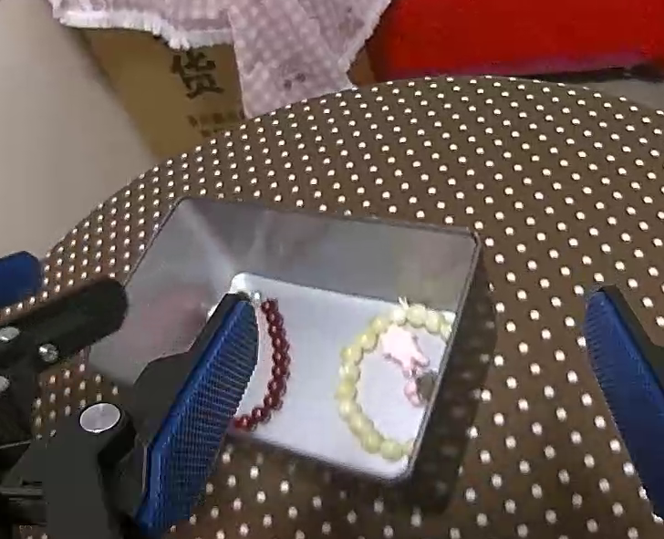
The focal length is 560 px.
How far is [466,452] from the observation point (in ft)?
0.732

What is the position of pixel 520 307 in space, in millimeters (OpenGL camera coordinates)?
(86, -20, -252)

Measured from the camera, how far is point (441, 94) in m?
0.352

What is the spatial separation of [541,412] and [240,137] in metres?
0.275

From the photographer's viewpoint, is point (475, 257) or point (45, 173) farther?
point (45, 173)

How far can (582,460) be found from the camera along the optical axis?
8.05 inches

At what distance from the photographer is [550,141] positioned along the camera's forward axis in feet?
0.992

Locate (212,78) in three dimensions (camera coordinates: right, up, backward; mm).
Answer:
(-235, 353, -1019)

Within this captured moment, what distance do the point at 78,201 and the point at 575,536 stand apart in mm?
1083

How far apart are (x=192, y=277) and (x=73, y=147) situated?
903 mm

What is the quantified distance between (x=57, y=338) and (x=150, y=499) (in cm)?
9.3

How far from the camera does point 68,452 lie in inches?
2.94

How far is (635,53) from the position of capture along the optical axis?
1.165 m

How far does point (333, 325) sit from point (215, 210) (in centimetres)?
7.9

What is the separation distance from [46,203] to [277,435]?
0.909m

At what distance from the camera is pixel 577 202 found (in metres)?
0.274

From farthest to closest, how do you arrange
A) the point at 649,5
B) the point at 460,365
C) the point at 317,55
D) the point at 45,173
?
the point at 649,5
the point at 45,173
the point at 317,55
the point at 460,365

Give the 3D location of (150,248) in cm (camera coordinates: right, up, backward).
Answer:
(-8.3, 0.7, -25.0)

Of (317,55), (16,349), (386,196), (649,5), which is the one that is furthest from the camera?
(649,5)

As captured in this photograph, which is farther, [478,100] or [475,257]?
[478,100]

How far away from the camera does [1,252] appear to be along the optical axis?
868 mm

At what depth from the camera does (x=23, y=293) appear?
0.685 ft
